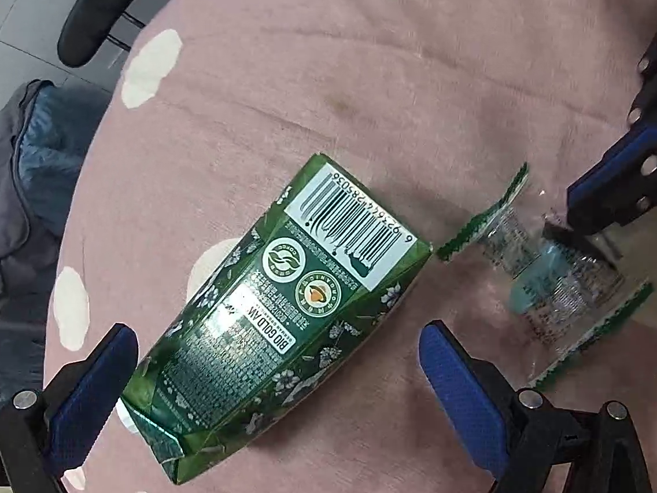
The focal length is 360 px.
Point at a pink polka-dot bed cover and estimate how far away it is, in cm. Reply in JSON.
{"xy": [436, 42], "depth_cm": 12.9}
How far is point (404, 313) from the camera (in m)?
0.130
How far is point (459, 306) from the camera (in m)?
0.120
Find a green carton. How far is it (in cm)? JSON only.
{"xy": [305, 287], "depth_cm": 9.4}
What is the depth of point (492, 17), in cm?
11.5
